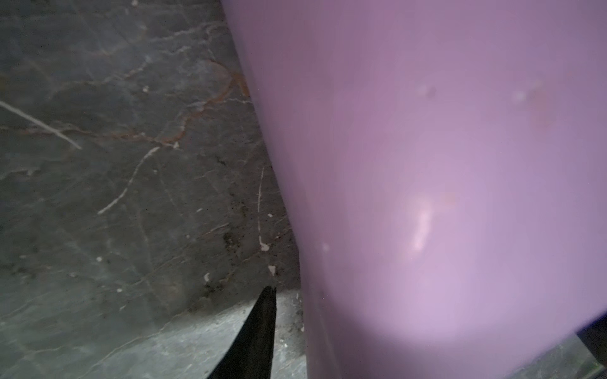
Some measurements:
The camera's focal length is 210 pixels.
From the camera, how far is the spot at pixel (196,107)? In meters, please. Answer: Approx. 0.087 meters.
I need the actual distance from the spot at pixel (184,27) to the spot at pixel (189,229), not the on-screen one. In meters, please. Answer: Approx. 0.076 meters.
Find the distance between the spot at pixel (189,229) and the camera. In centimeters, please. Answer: Approx. 9.3 centimeters.
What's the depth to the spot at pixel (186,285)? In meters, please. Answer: Approx. 0.096 meters.
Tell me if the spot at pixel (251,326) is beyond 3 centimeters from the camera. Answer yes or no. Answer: Yes.
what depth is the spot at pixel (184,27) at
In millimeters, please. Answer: Approx. 82 millimeters.
